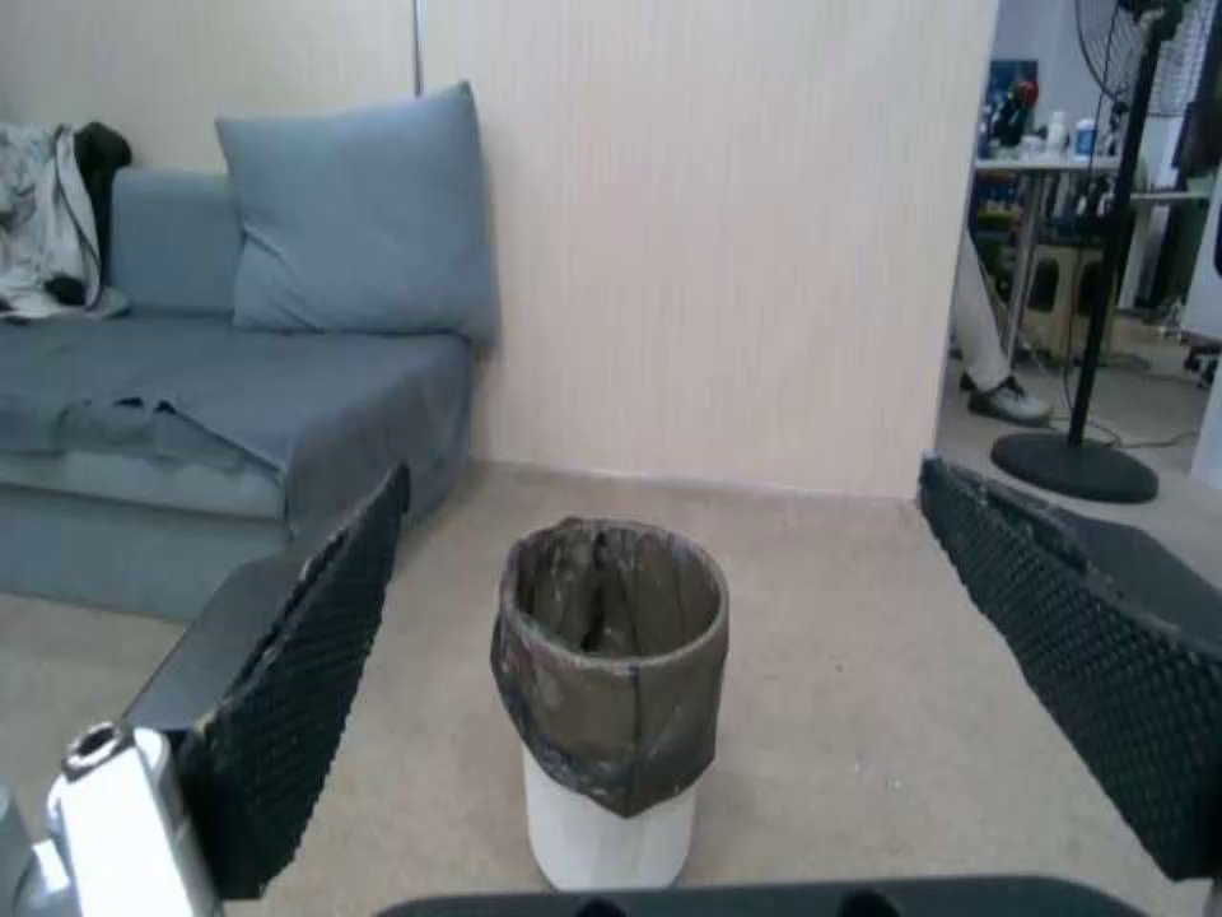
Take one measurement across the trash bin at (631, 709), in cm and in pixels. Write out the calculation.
Real span ≈ 22.5 cm
Edge pixels: (500, 693), (718, 720)
Span in pixels = √((718 - 500)² + (720 - 693)²) = 220 px
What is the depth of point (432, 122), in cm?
144.0
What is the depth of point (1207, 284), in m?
3.379
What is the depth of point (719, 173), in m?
1.497
